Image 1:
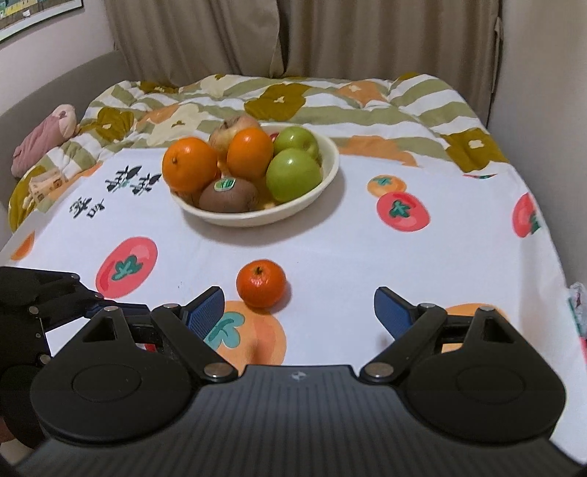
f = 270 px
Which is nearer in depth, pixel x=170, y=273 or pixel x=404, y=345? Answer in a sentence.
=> That would be pixel x=404, y=345.
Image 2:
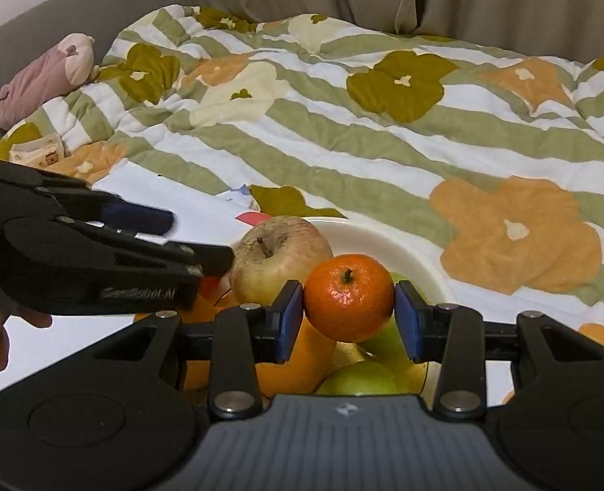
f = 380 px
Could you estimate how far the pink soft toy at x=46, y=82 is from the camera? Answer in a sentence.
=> Its depth is about 0.901 m.
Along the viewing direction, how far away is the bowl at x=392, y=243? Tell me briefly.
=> 0.274 m from the camera.
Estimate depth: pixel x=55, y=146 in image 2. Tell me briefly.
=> About 0.839 m from the camera.
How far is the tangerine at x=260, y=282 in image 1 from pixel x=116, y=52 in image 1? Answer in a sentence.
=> That's roughly 1.887 m.
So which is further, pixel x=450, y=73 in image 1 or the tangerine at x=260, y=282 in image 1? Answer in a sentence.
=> The more distant is pixel x=450, y=73 in image 1.
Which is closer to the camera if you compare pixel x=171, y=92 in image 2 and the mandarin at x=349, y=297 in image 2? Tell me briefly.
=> The mandarin at x=349, y=297 in image 2, it seems.
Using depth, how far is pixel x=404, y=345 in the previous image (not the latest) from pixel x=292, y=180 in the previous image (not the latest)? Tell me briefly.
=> Close to 0.211 m.
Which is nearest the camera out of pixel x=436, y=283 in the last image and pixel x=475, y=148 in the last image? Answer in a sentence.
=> The nearer one is pixel x=436, y=283 in the last image.
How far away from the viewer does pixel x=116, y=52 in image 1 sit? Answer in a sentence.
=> Its depth is about 1.193 m.
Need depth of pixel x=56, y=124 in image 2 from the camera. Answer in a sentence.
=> Pixel x=56, y=124 in image 2 sits about 0.901 m away.
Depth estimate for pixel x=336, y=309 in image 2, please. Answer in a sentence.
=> It's roughly 0.137 m from the lens.
